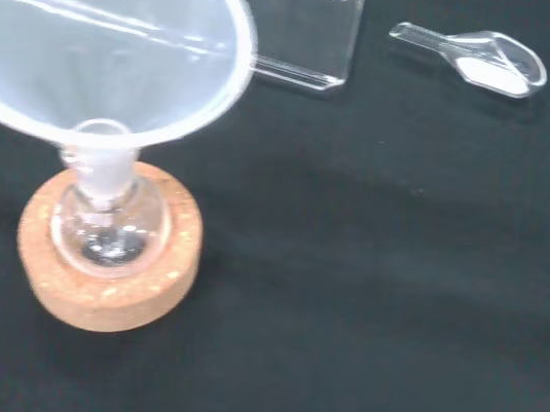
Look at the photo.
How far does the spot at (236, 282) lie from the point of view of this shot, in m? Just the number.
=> 0.320
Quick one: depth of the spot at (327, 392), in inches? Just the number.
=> 11.6
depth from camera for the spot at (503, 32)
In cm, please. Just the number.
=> 46.2
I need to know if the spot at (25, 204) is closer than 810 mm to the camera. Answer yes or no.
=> yes
